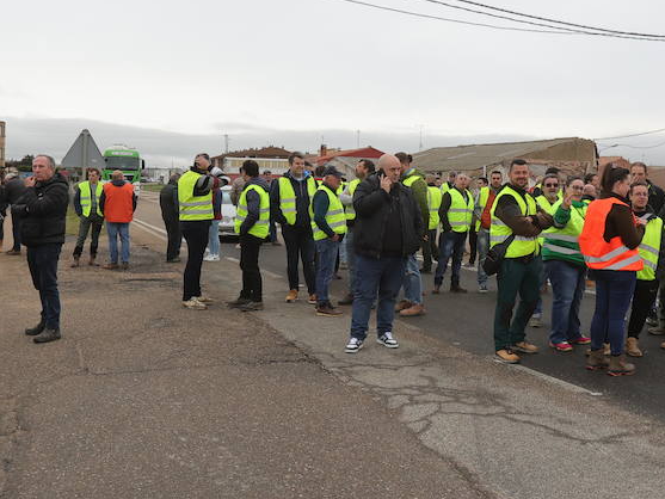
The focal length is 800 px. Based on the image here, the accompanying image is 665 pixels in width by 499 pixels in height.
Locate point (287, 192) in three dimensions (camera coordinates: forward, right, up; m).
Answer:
(10.21, -0.54, 0.72)

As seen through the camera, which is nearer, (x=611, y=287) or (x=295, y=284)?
(x=611, y=287)

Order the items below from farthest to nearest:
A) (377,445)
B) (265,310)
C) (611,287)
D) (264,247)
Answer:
(264,247) > (265,310) > (611,287) > (377,445)

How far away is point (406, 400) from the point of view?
583cm

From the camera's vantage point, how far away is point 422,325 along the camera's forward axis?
9.16m

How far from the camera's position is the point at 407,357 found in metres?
7.32

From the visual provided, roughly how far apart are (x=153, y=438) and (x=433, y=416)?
1.79 metres

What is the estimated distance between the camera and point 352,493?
407 cm

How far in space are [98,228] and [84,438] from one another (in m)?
11.1

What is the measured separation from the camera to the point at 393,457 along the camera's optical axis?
458 cm

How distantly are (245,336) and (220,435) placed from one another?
3.18 meters

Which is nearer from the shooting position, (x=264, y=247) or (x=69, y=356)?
(x=69, y=356)

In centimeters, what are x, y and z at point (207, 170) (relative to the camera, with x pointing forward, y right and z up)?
(1070, -160, 105)

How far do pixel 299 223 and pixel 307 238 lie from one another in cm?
26

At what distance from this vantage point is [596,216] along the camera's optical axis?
6.56 m

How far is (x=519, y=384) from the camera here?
6.31 metres

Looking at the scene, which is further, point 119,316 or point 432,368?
point 119,316

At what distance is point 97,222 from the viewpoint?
51.8ft

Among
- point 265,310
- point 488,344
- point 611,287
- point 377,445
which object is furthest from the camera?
point 265,310

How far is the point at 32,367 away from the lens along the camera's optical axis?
6.90 metres

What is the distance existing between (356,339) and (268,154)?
65.9 meters

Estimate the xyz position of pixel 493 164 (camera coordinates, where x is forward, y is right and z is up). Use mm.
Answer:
(38183, 7877, 4134)

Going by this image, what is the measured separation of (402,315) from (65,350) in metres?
3.93
